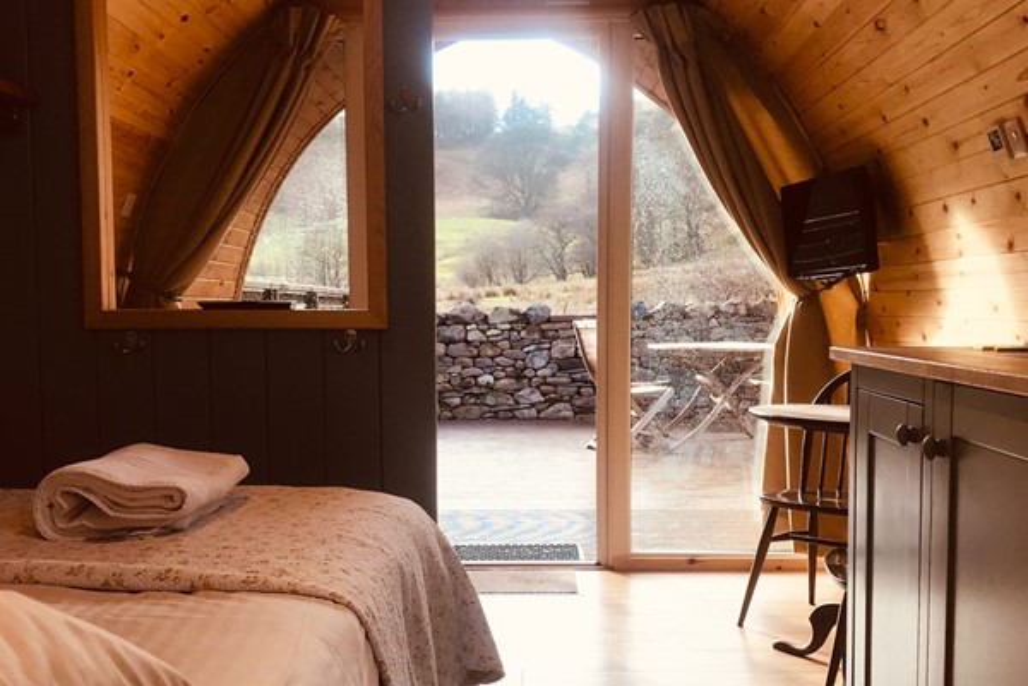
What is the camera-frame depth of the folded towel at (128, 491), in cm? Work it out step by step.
Opposite edges: (32, 500), (247, 476)
Physical span across the view: about 37.7 cm
Apparent span = sqrt((247 - 32)^2 + (500 - 476)^2) = 216 px
Focal length: about 830 px
Distance from the camera = focal length * physical span / apparent span = 830 * 37.7 / 216 = 144.9 cm
